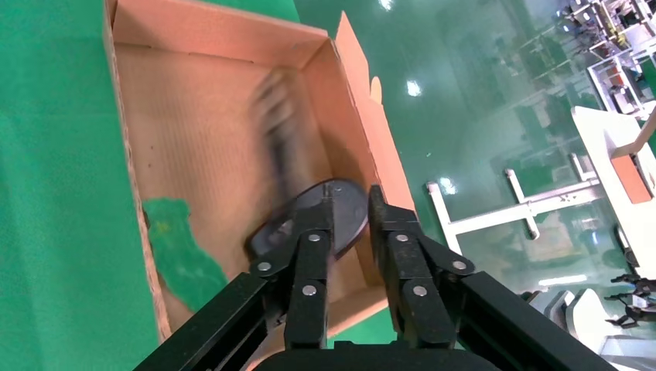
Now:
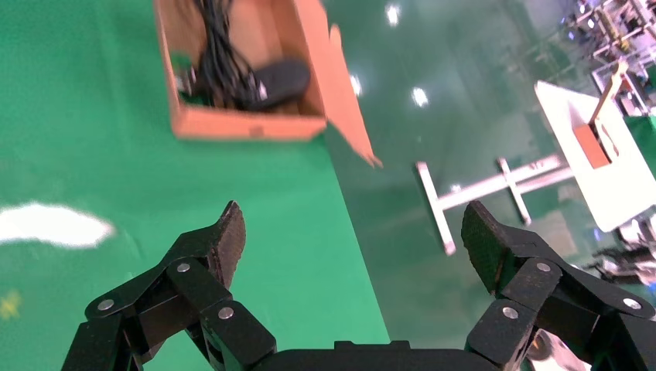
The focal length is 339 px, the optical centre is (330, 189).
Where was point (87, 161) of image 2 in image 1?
out of view
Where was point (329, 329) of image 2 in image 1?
out of view
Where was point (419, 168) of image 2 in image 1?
[431, 191]
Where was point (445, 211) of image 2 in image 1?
[458, 235]
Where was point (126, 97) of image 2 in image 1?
[67, 329]
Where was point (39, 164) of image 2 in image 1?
out of view
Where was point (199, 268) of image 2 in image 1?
on the gripper
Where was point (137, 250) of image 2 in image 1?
out of view
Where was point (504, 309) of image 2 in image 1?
on the gripper
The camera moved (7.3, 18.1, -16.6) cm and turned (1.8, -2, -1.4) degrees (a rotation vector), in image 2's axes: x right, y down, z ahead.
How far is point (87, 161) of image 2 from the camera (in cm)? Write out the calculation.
Same point in image 1: out of view, so can't triangulate
Depth ≈ 31.9 cm
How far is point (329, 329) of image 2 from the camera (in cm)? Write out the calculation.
Same point in image 1: out of view, so can't triangulate
Depth ≈ 40.6 cm
